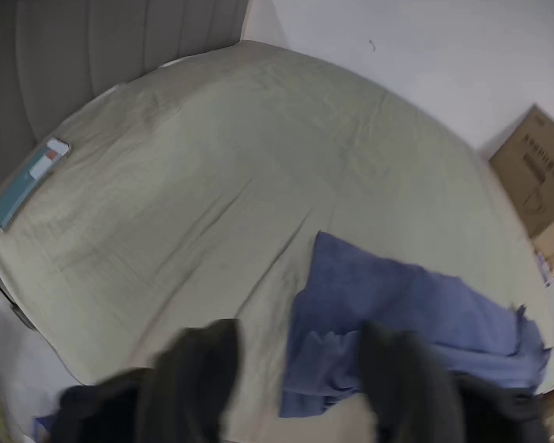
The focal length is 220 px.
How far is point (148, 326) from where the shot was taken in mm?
145

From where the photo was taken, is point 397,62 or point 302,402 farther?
point 397,62

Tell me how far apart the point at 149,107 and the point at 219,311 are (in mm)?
365

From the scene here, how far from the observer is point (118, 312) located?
0.468ft

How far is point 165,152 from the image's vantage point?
0.261m

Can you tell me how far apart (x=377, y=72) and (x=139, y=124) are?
3.285 ft

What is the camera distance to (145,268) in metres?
0.171

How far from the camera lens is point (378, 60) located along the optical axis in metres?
0.754

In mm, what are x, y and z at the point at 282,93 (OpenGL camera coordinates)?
(6, 290, -448)

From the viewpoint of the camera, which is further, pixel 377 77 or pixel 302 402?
pixel 377 77

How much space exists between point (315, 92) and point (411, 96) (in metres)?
0.674

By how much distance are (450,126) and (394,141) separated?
774 mm

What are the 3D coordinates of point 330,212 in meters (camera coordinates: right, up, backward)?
(0.066, 0.011, -0.266)

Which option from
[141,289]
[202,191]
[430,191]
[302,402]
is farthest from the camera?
[430,191]

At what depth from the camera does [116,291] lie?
5.98 inches

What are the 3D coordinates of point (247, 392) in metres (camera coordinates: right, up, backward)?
(-0.026, -0.131, -0.136)

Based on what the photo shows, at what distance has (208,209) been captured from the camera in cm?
22.5

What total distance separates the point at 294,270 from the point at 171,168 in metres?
0.187

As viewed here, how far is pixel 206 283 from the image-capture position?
0.178 metres

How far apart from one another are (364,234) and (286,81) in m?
0.464

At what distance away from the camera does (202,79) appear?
424mm

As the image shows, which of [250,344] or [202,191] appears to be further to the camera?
[202,191]

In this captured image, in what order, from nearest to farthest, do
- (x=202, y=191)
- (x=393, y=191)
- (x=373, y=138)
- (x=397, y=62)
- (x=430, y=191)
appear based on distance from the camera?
(x=202, y=191) < (x=393, y=191) < (x=430, y=191) < (x=373, y=138) < (x=397, y=62)
